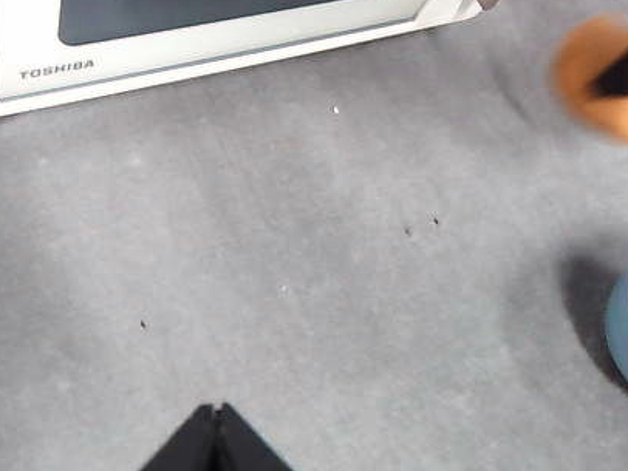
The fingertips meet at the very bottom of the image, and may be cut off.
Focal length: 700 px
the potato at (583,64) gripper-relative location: right by 22.5 cm, up by 4.8 cm, forward by 34.7 cm
